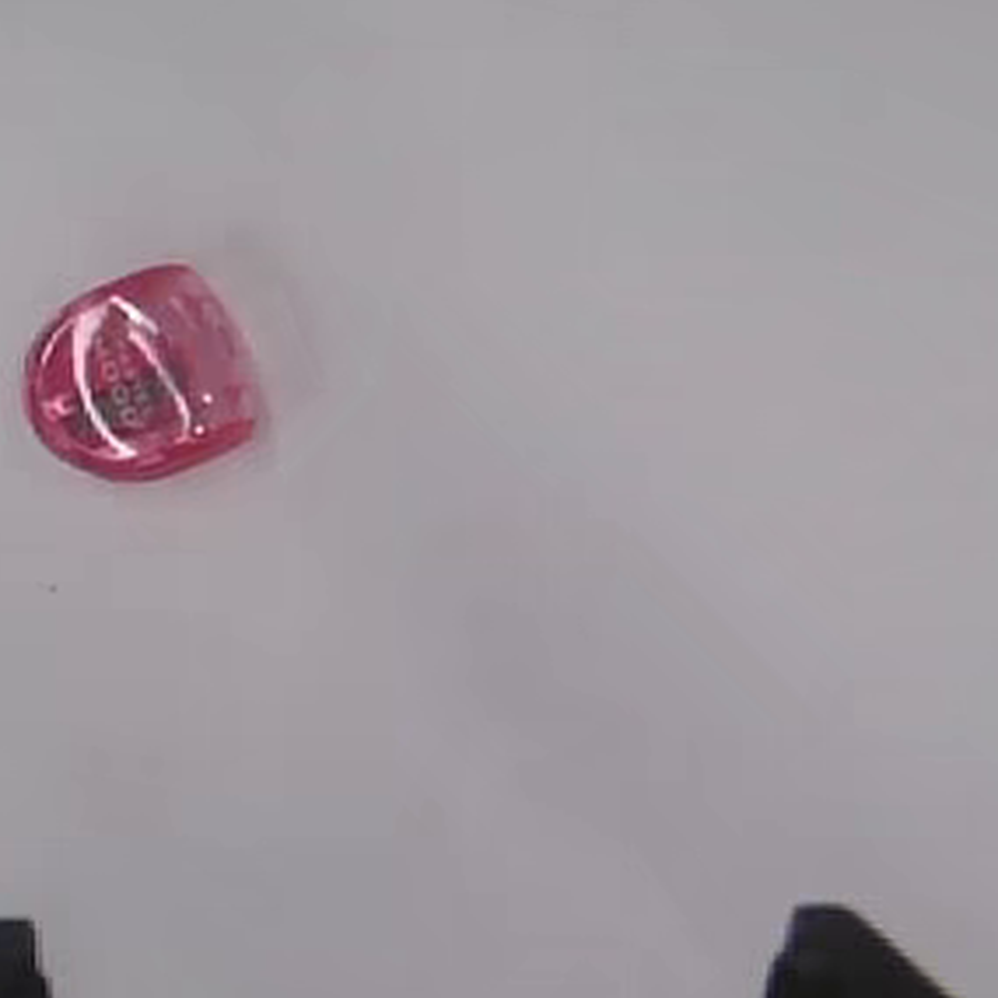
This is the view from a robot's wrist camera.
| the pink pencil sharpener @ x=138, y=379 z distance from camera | 0.32 m |
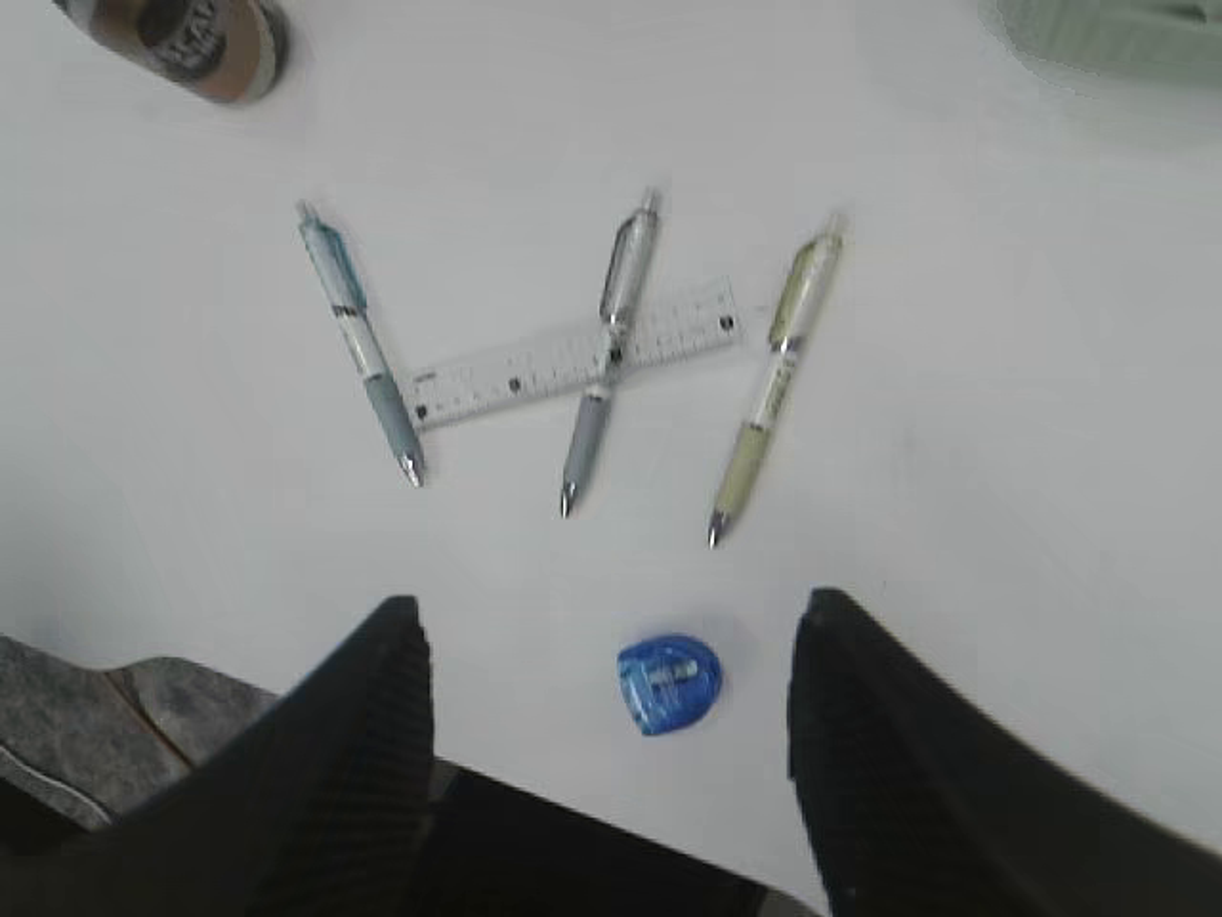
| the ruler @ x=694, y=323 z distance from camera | 0.40 m |
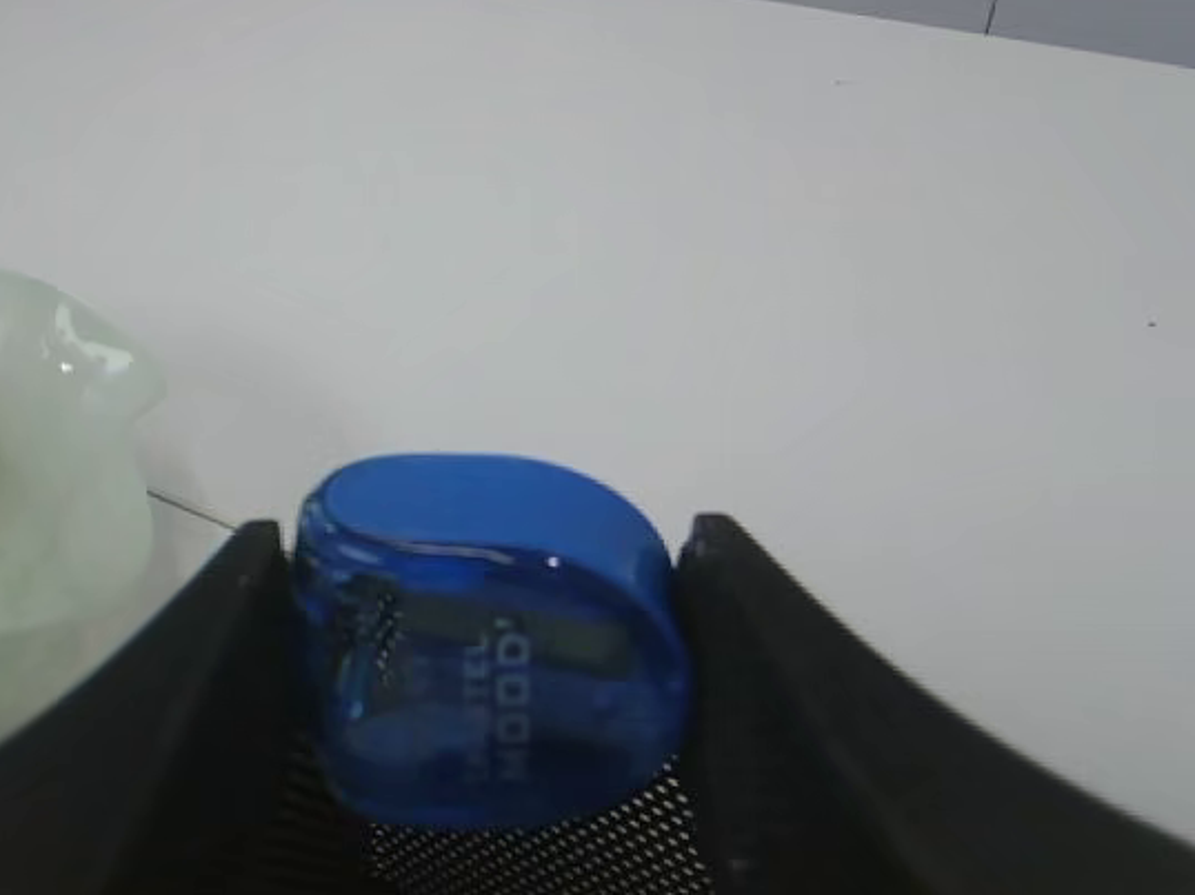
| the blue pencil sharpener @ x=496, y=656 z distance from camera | 0.10 m |
